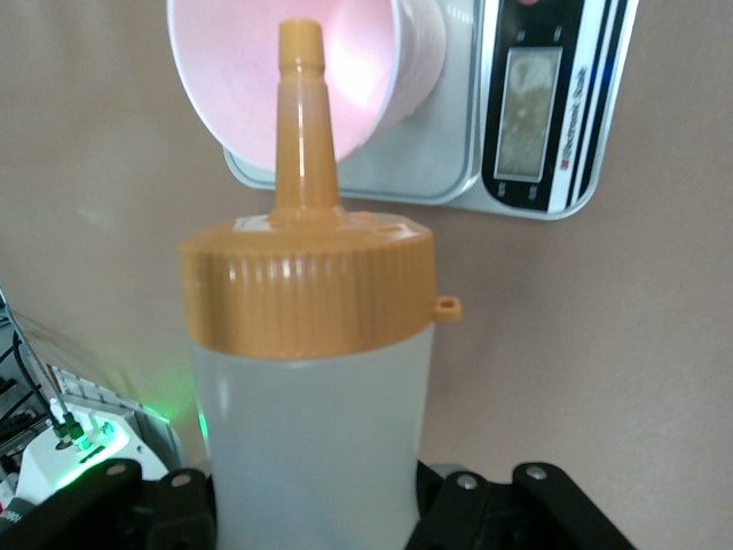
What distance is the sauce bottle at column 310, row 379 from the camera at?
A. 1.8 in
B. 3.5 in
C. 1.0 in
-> B. 3.5 in
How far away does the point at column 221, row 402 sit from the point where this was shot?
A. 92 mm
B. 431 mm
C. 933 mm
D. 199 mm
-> A. 92 mm
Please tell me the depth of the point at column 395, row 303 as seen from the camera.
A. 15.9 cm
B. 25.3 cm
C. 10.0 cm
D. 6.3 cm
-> C. 10.0 cm
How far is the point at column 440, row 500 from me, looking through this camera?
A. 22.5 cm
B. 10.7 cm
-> B. 10.7 cm
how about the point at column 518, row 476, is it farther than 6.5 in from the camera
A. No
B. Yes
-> A. No
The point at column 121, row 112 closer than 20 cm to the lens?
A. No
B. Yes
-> A. No
